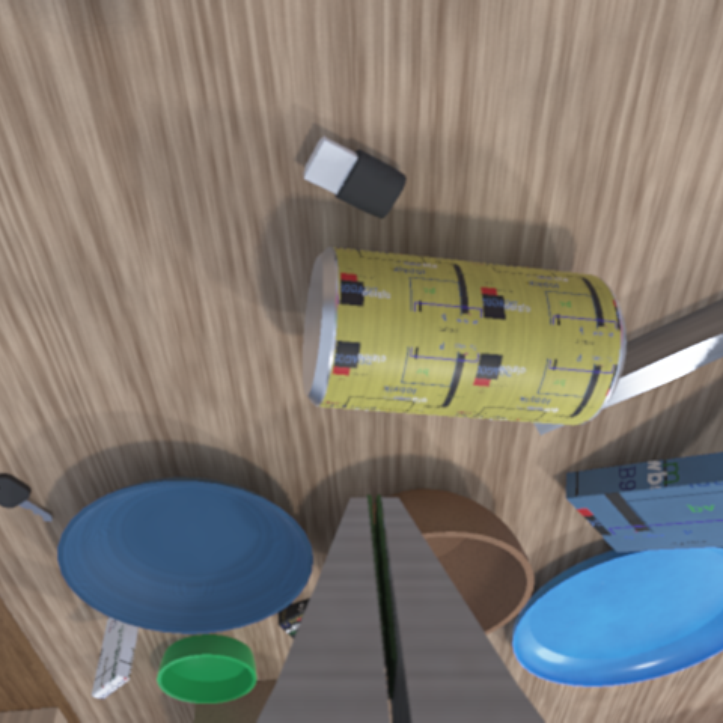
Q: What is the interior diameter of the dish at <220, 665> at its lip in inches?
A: 3 in
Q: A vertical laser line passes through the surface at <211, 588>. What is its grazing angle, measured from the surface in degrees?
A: 60°
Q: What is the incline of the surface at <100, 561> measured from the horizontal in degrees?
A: 37°
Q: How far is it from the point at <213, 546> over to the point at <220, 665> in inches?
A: 6 in
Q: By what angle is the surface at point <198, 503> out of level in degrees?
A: 0°
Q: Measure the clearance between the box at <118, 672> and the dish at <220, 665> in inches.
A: 2 in
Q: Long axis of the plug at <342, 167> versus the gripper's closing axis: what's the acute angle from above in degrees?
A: 29°
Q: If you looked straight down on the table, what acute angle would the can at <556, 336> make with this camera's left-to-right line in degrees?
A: 11°
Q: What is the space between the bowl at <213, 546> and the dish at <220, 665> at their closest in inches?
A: 2 in
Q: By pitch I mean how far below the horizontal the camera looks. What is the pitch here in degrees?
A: 52°
